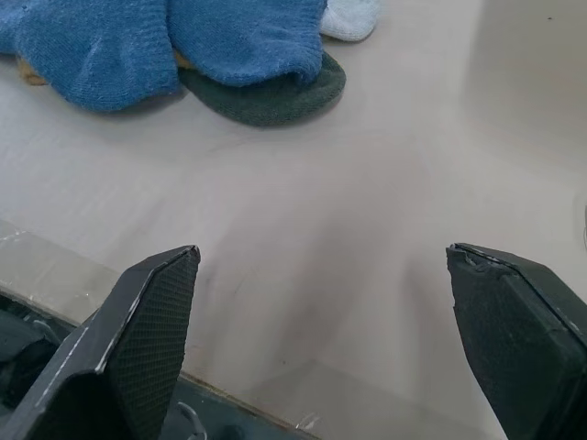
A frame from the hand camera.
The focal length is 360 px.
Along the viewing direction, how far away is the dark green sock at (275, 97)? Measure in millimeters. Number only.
160
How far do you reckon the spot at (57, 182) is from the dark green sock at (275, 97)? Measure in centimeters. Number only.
10
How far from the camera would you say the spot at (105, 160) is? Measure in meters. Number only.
0.16
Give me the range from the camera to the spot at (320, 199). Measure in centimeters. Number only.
15
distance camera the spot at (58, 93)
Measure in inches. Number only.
7
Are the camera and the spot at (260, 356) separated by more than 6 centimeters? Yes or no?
Yes.
